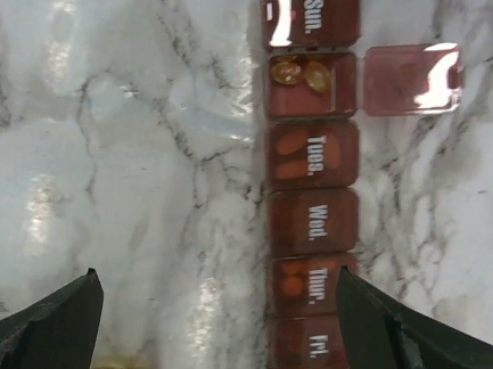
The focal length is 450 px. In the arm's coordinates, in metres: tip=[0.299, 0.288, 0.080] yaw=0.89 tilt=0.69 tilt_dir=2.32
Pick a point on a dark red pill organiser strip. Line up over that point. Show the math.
Dark red pill organiser strip: pixel (309, 8)
Spot straight below the gripper: (206, 243)
Offset right in the picture ≈ 0.042 m
Offset up in the picture ≈ 0.099 m
Picture right, in the arm's axes = (cos(yaw), sin(yaw)) = (cos(0.89), sin(0.89)) = (0.629, 0.777)
Picture up, in the arm's axes = (-sin(yaw), cos(yaw)) = (-0.777, 0.629)
Move = offset right × picture right + offset up × picture up = 0.042 × (0.629, 0.777) + 0.099 × (-0.777, 0.629) = (-0.051, 0.095) m
Goal = tip + move = (0.299, 0.288) + (-0.051, 0.095) = (0.248, 0.383) m
Length of the move = √((-0.051)² + 0.095²) = 0.108 m
Lined up before the move (within 0.02 m)? 0.108 ≥ 0.02, so no
